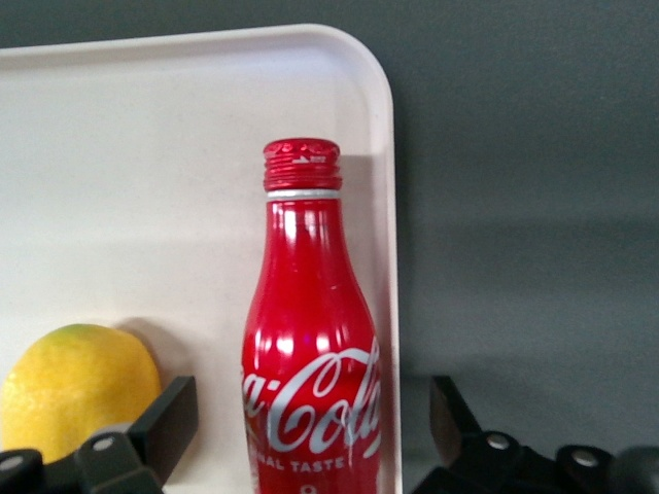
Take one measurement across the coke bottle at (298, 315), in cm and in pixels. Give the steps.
Physical size ≈ 4.3 cm
Endpoints: (248, 315), (370, 315)
Size in pixels = 370 - 248 = 122 px
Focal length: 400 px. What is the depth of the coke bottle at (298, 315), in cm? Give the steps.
Distance from the camera = focal length · physical size / size in pixels = 400 · 4.3 / 122 = 14.1 cm
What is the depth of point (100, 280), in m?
0.19
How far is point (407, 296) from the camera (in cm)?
17.6
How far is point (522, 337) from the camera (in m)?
0.17
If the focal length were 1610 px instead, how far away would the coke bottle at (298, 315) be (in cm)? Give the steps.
Distance from the camera = focal length · physical size / size in pixels = 1610 · 4.3 / 122 = 56.7 cm
